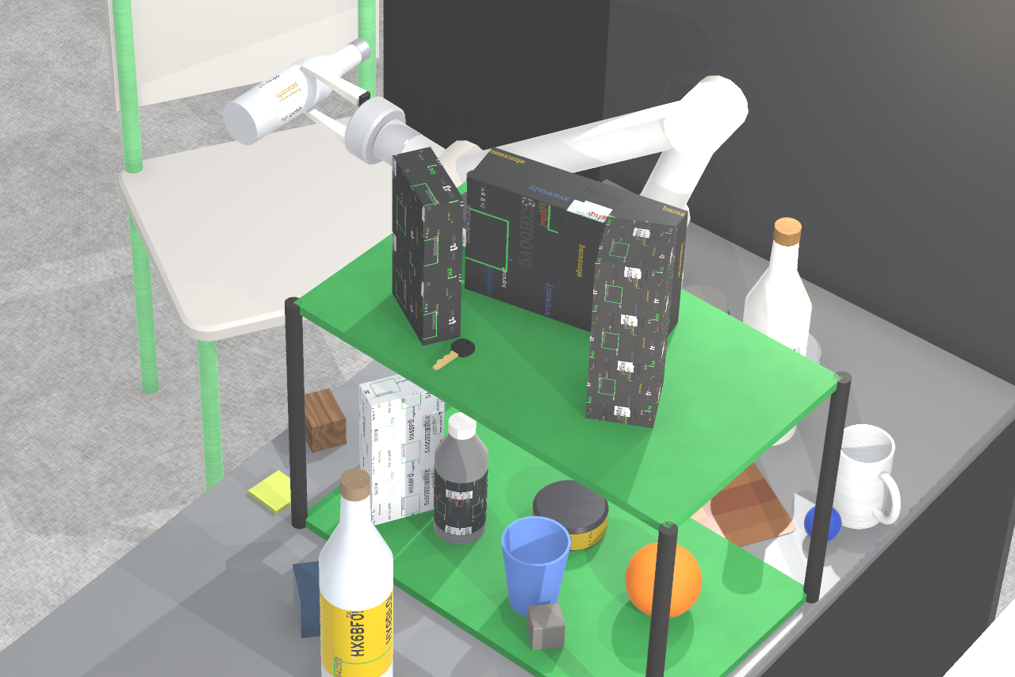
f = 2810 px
the bottle at (x=461, y=483) camera depth = 3.07 m
the spot at pixel (x=571, y=124) camera depth = 4.33 m
the key at (x=457, y=350) range from camera = 2.89 m
the box at (x=399, y=445) observed depth = 3.08 m
distance from the spot at pixel (x=798, y=265) to the spot at pixel (x=905, y=330) = 0.16 m
distance from the key at (x=457, y=350) to the cube at (x=545, y=626) = 0.33 m
